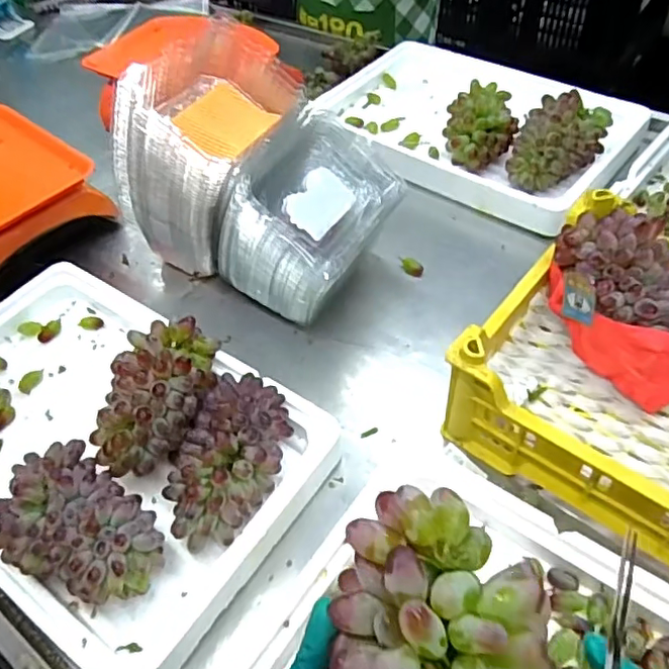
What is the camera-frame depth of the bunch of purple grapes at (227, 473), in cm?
56.1
